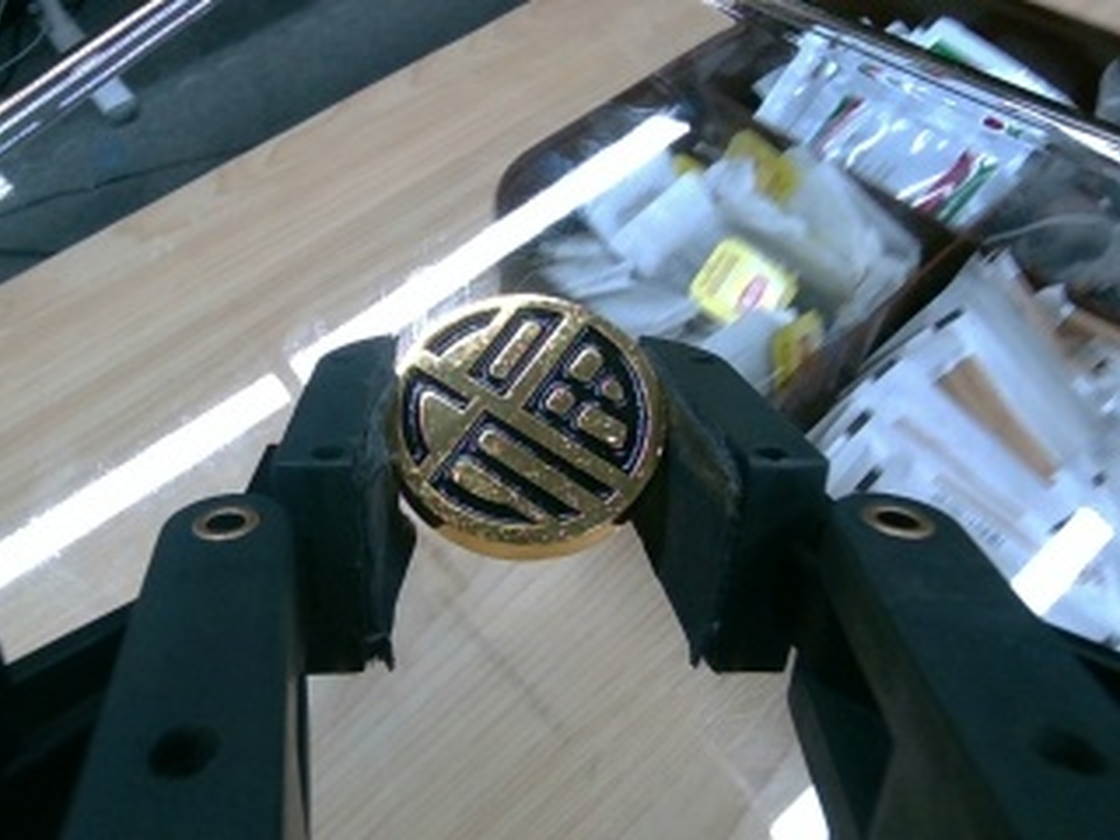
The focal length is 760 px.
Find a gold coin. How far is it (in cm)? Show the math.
Position in the image: (526, 428)
Edges: (393, 427), (663, 427)
Span in pixels = 663 − 393 = 270 px
Real span ≈ 3.3 cm
Distance = focal length × real span / span in pixels = 760 × 3.3 / 270 = 9.3 cm
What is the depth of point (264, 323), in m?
0.328
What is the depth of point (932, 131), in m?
0.295
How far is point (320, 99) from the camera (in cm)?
148.6
